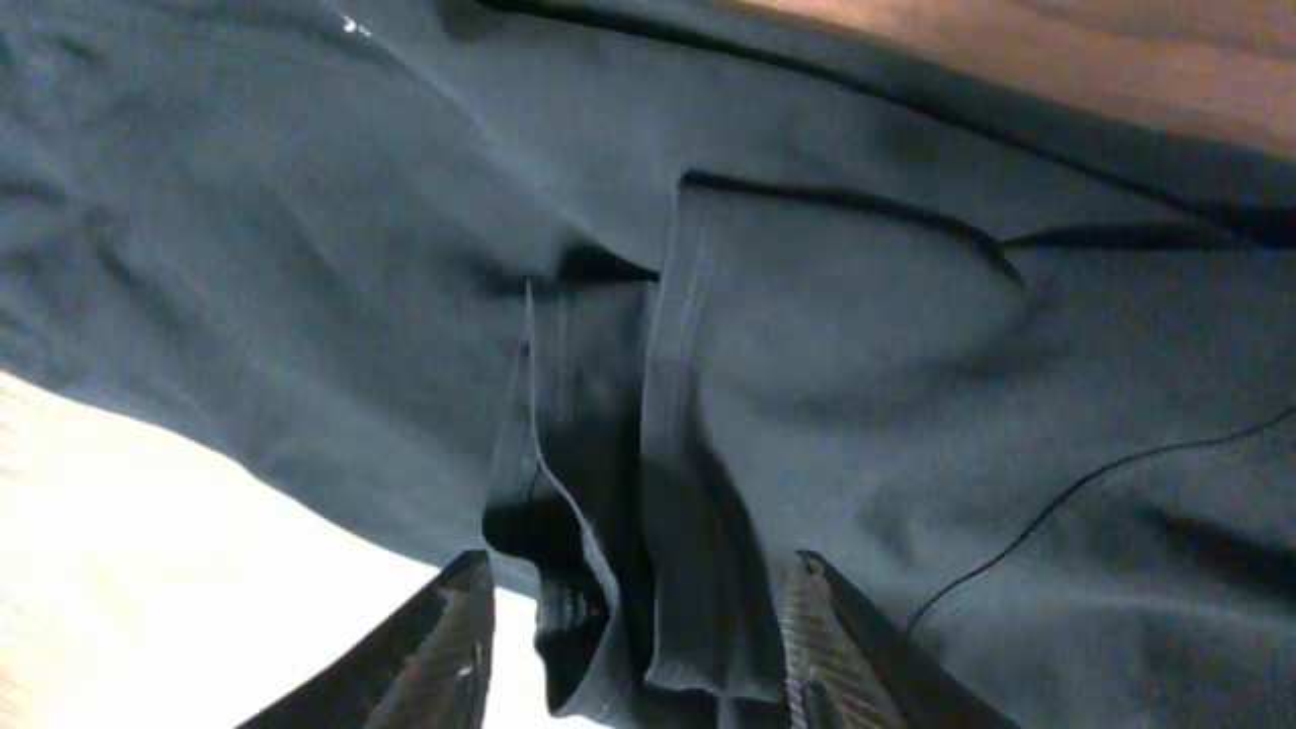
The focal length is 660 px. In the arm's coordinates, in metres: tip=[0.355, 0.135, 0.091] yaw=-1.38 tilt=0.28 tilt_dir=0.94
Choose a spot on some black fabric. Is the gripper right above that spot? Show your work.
Black fabric: pixel (875, 304)
Going straight down, the gripper lands at: (705, 421)
Error right in the picture ≈ 0.042 m
Error up in the picture ≈ 0.033 m
Picture right, in the arm's axes = (cos(yaw), sin(yaw)) = (cos(-1.38), sin(-1.38)) = (0.190, -0.982)
Picture up, in the arm's axes = (-sin(yaw), cos(yaw)) = (0.982, 0.190)
Move = error right * picture right + error up * picture up = 0.042 * (0.190, -0.982) + 0.033 * (0.982, 0.190) = (0.040, -0.035) m
New position = tip + move = (0.355, 0.135) + (0.040, -0.035) = (0.395, 0.100) m
Length of the move = sqrt(0.040^2 + (-0.035)^2) = 0.053 m
Lined up (within 0.02 m)? 0.053 >= 0.02, so no
